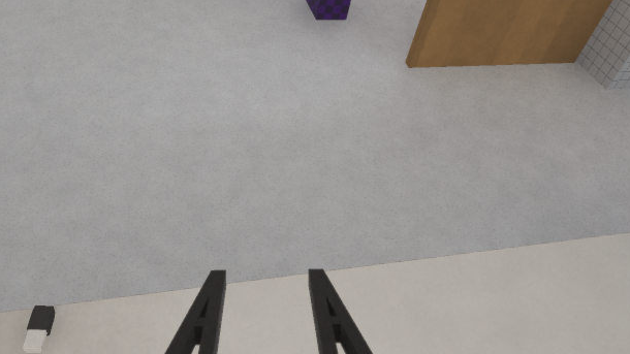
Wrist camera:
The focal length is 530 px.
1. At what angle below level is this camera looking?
about 46°
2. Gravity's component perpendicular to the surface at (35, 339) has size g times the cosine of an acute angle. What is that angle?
about 0°
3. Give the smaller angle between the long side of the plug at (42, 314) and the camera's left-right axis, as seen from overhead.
about 84°
